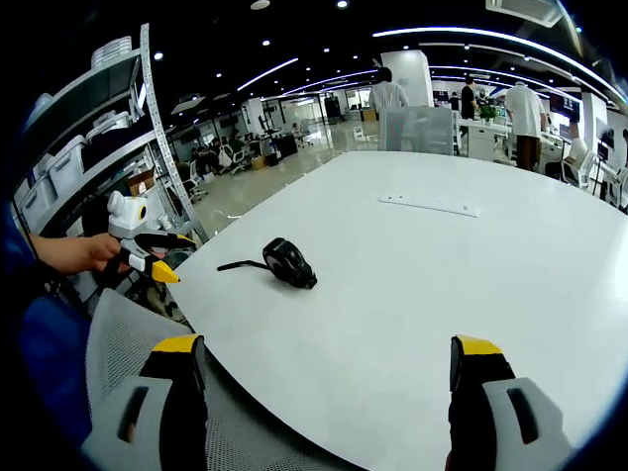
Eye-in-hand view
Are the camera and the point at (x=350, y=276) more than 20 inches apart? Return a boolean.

False

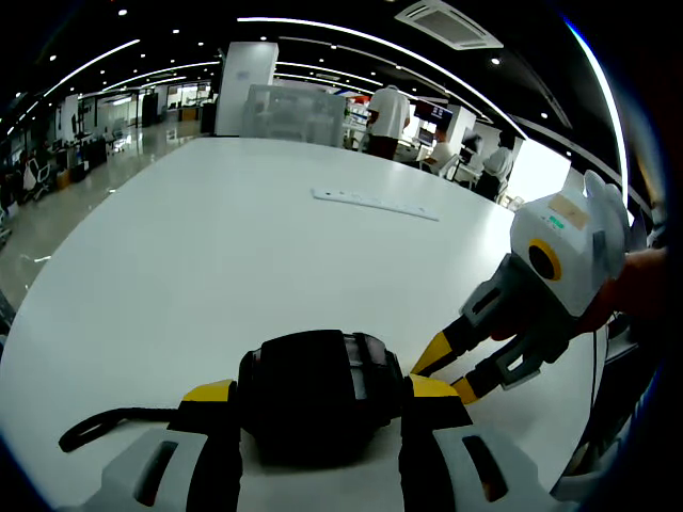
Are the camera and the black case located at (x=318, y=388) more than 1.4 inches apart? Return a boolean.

True

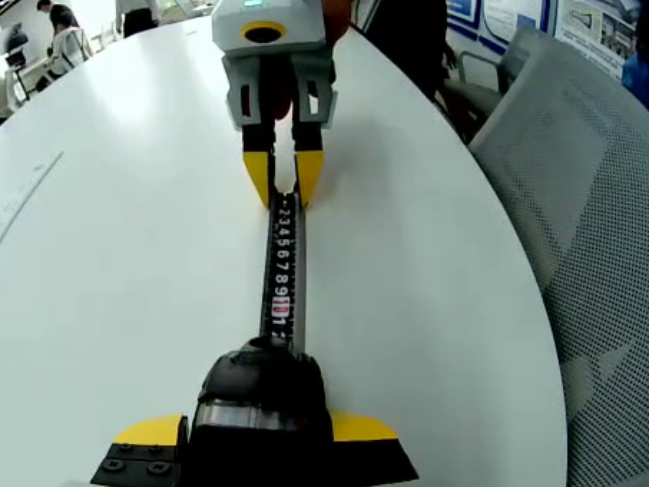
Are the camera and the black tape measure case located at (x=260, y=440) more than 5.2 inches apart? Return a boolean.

False

